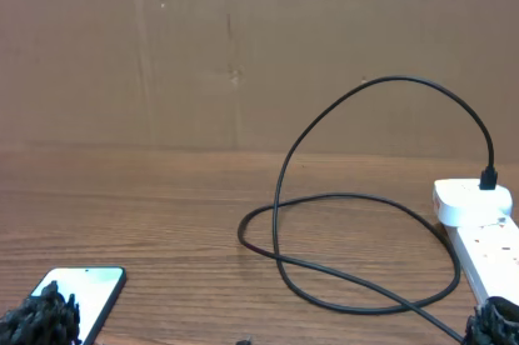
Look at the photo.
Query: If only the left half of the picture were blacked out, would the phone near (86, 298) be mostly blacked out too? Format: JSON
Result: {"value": "yes"}
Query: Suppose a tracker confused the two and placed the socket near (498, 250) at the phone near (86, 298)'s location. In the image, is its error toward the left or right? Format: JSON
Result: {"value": "left"}
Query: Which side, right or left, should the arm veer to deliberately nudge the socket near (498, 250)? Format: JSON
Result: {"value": "right"}
